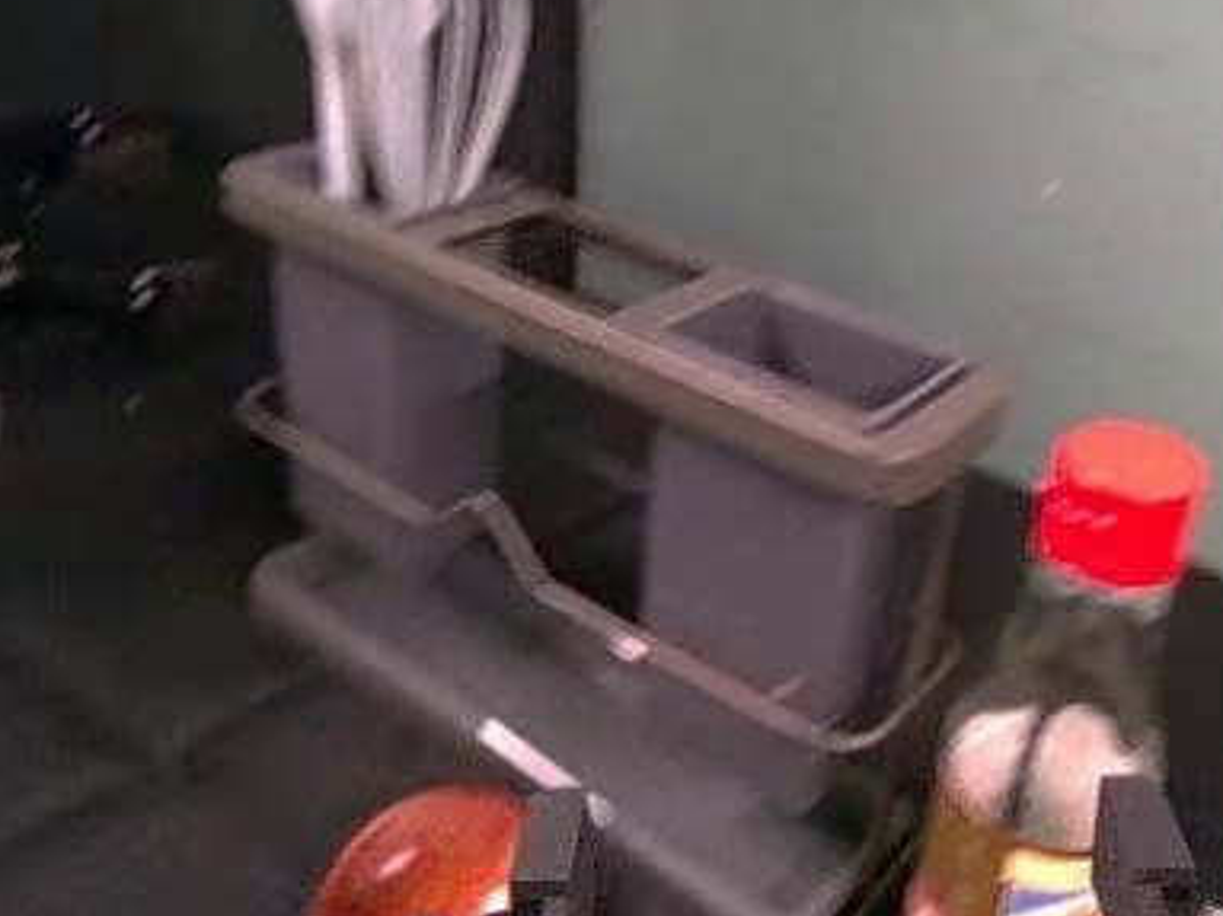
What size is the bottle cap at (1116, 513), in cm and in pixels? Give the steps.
Physical size ≈ 3.4 cm
Opposite edges: (1097, 578), (1143, 422)
Size in pixels = √((1143 − 1097)² + (578 − 422)²) = 163 px
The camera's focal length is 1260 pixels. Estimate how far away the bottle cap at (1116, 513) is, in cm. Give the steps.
Distance from the camera = focal length × physical size ÷ size in pixels = 1260 × 3.4 ÷ 163 = 26.3 cm
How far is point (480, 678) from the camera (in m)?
0.411
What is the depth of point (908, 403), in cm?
27.9
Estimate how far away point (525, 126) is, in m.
1.028
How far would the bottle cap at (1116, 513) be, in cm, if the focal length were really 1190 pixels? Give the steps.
Distance from the camera = focal length × physical size ÷ size in pixels = 1190 × 3.4 ÷ 163 = 24.8 cm
